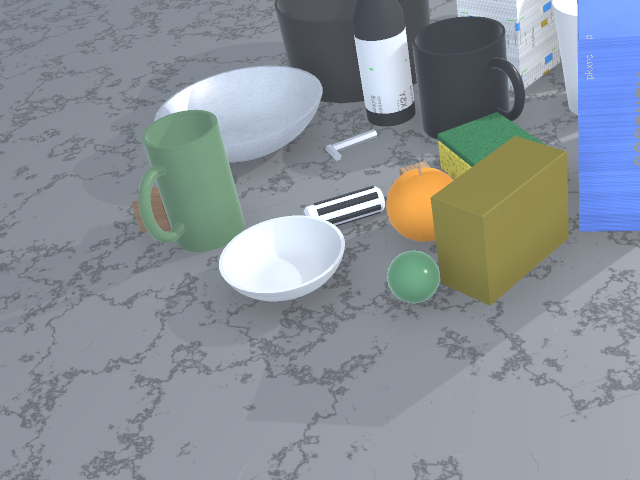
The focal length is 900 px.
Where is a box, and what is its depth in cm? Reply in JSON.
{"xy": [501, 218], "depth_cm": 63.7}
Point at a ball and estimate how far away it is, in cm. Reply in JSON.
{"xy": [413, 276], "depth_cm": 65.9}
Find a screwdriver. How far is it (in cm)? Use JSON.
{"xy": [348, 206], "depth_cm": 77.4}
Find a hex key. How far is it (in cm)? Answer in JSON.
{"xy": [349, 143], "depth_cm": 89.3}
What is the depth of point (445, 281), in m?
0.692
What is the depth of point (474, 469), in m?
0.548
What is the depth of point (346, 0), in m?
1.077
